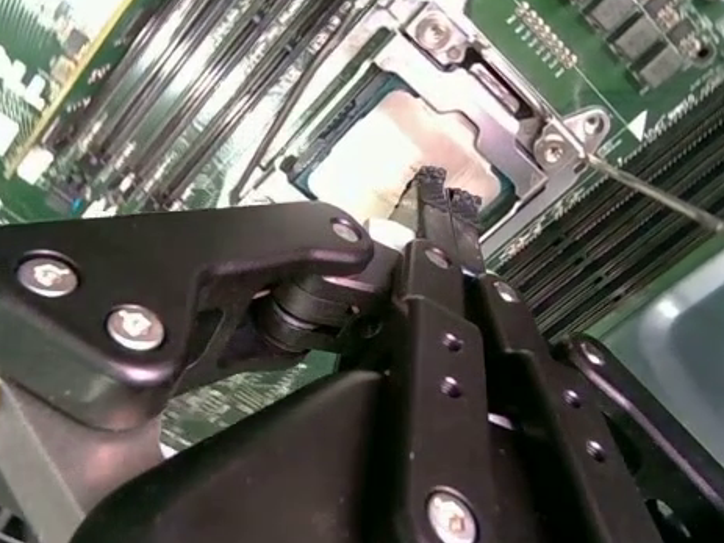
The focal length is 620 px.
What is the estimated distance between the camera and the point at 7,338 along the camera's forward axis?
67 millimetres

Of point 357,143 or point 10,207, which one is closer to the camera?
point 357,143

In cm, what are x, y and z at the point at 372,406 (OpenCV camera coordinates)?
(0.2, 1.8, 8.2)

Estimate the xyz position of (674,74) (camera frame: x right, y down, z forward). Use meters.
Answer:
(0.084, -0.053, 0.161)

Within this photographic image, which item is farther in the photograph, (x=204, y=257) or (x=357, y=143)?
(x=357, y=143)

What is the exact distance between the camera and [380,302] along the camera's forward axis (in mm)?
114

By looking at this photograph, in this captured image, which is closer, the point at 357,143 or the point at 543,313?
the point at 357,143

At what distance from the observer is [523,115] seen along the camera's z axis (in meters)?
0.166

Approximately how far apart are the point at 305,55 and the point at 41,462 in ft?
0.400

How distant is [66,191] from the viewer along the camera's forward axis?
0.165 metres

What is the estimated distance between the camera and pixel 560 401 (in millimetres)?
91

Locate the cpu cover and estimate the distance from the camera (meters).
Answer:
[499, 85], 0.160 meters

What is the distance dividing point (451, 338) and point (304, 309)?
0.093ft

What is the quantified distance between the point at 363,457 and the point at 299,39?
117 millimetres

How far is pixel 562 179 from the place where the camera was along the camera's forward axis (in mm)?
176

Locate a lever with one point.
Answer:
(701, 219)

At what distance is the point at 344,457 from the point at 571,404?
40 mm

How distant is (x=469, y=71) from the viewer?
0.157m

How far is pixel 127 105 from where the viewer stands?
0.542 ft
